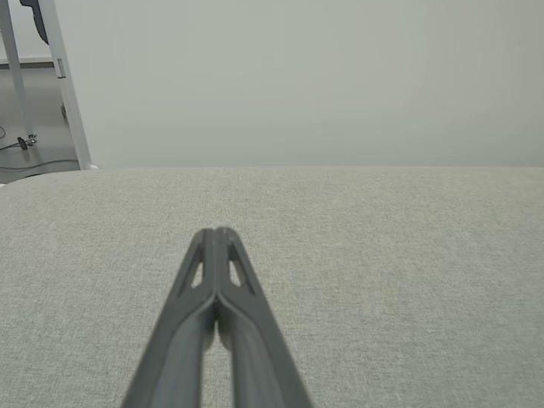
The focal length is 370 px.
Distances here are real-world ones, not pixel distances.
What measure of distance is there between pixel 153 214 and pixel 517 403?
0.307 meters

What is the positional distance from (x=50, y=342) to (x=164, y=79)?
20.36 inches

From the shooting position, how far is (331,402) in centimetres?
21.4

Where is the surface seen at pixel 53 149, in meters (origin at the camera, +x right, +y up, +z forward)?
(-0.897, 0.230, 1.375)

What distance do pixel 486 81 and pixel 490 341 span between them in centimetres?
51.4

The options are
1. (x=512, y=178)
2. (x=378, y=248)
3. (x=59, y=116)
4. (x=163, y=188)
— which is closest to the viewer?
(x=378, y=248)

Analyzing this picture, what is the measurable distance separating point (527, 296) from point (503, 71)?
18.53 inches

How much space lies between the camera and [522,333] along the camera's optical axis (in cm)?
26.4

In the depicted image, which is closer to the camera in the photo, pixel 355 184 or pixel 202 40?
pixel 355 184

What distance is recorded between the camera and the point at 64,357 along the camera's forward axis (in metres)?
0.218

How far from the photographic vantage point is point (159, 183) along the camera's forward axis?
16.73 inches

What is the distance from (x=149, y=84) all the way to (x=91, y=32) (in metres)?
0.128

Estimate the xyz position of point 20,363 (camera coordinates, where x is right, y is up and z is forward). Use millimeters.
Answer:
(-165, -106, 211)

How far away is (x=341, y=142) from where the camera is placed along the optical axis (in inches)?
27.51

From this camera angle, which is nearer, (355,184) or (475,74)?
(355,184)

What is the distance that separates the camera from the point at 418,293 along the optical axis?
286 millimetres

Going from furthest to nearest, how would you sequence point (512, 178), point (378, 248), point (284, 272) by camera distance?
point (512, 178), point (378, 248), point (284, 272)

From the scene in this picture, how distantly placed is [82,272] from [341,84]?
1.695 ft

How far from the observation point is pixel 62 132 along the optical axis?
1526mm

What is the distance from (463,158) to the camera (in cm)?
71.4

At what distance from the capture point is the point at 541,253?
0.336 metres

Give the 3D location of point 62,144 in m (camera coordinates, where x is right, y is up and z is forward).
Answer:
(-0.879, 0.255, 1.415)
